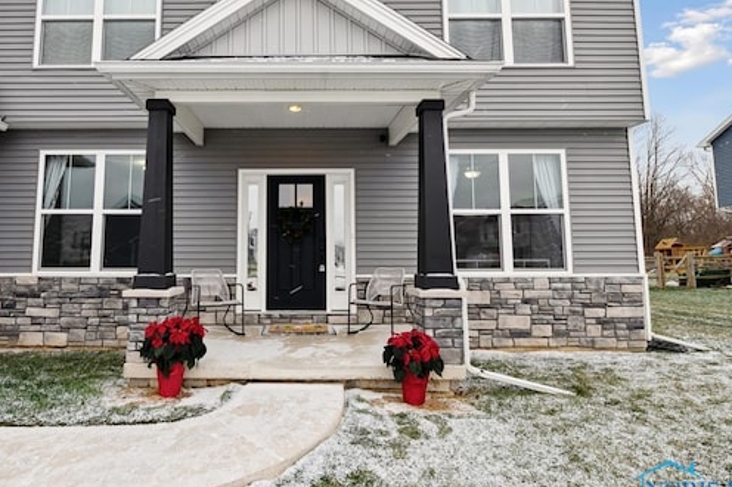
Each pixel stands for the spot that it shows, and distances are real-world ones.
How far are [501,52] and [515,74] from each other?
0.40 m

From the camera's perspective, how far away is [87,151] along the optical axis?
5779 mm

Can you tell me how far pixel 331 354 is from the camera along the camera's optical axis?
4617mm

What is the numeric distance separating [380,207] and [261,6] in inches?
119

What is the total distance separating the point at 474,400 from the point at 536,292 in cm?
274

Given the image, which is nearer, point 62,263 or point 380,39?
point 380,39

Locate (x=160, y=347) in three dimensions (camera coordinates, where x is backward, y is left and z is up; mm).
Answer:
(-3731, 1828, -918)

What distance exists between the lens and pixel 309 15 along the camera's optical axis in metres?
4.42

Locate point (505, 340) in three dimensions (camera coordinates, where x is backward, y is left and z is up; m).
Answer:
(-6.30, -1.90, -1.32)

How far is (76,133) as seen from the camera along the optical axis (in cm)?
575

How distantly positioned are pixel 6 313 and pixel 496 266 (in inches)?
271

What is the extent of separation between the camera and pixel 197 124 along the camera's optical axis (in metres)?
5.54

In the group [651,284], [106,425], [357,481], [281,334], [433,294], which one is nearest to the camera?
[357,481]

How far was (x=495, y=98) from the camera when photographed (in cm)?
622

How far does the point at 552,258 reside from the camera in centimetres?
655

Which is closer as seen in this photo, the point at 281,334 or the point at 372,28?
the point at 372,28

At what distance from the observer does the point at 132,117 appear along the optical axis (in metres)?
5.63

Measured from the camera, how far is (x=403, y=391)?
4.04 meters

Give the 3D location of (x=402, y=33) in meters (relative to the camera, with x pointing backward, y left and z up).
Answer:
(-4.34, -0.36, 2.15)

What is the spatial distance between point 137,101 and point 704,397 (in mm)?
6293

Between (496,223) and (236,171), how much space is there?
12.6 ft

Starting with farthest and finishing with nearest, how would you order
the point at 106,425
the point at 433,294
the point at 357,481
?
1. the point at 433,294
2. the point at 106,425
3. the point at 357,481

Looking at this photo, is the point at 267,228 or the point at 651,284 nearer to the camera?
the point at 267,228
